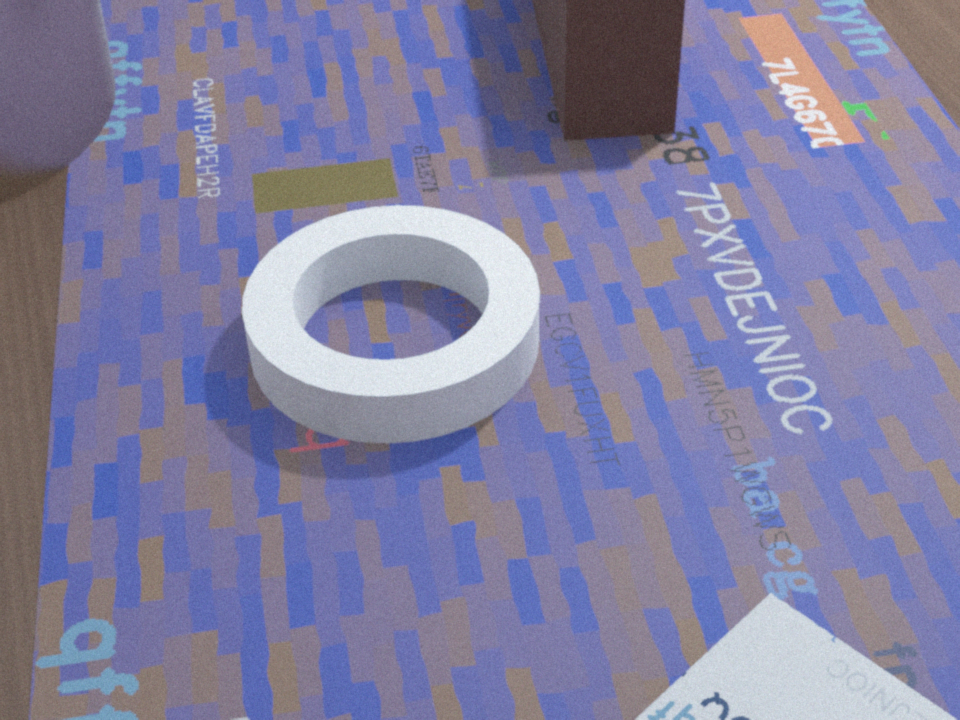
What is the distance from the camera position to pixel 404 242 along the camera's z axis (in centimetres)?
59.2

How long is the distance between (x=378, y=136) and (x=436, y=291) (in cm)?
11.9

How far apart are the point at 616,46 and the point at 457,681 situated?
314 mm

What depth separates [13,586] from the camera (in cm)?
49.0

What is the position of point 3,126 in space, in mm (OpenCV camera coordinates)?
(-207, -101, 632)

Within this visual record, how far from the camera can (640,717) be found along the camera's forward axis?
41.1 centimetres

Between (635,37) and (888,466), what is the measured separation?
0.233 metres

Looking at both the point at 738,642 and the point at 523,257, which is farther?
the point at 523,257

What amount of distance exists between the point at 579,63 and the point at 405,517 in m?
0.246

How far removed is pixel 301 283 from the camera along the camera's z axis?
57.2 centimetres

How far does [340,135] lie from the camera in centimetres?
68.6

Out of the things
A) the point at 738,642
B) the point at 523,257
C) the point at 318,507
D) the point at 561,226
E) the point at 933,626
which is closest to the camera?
the point at 738,642

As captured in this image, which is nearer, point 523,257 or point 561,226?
point 523,257

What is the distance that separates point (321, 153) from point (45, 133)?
0.405 ft

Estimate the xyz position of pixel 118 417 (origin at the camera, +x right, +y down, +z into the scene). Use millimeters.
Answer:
(-136, 22, 548)

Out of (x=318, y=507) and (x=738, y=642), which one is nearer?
(x=738, y=642)

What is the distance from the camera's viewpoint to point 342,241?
1.922 ft

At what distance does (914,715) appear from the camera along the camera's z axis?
16.14 inches

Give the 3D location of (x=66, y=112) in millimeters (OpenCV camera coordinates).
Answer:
(-188, -112, 660)

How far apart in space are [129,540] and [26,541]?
36 mm

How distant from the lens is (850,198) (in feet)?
2.099

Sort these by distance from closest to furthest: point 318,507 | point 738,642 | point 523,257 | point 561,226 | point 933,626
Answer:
point 738,642, point 933,626, point 318,507, point 523,257, point 561,226

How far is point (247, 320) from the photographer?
551 millimetres
